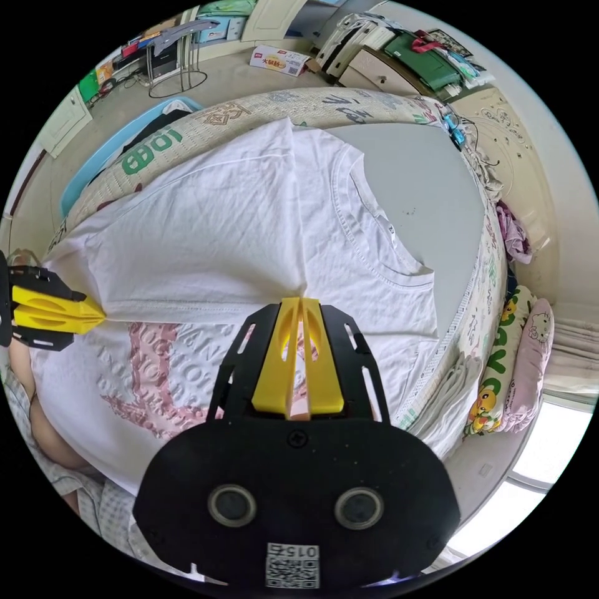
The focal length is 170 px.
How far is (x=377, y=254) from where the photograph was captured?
234mm

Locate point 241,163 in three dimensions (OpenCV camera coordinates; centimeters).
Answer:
(-6.7, -16.6, 16.6)

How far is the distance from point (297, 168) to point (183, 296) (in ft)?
0.672

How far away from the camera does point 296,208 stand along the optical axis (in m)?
0.191

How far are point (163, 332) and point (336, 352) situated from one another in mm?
171

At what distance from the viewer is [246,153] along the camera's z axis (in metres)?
0.166

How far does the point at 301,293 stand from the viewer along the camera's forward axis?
19.8cm

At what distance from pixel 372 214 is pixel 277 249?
158 mm

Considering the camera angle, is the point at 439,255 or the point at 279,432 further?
the point at 439,255

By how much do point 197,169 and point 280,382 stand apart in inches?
9.14

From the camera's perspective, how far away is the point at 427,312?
28.6cm

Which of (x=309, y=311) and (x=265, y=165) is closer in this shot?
(x=309, y=311)

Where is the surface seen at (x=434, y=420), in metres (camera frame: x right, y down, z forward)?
(0.362, 0.313, 0.313)

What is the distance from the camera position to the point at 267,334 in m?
0.089

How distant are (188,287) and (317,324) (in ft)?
0.451

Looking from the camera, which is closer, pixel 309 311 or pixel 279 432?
pixel 279 432

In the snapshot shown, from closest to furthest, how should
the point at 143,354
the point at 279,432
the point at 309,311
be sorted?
the point at 279,432 < the point at 309,311 < the point at 143,354

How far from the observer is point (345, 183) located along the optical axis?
21.3 cm

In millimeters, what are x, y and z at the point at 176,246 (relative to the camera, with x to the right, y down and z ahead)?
(-124, -57, 150)

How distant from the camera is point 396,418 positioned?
0.293m

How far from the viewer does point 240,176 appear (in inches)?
6.57

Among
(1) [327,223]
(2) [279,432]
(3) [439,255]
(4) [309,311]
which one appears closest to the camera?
(2) [279,432]

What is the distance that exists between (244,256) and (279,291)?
53 millimetres
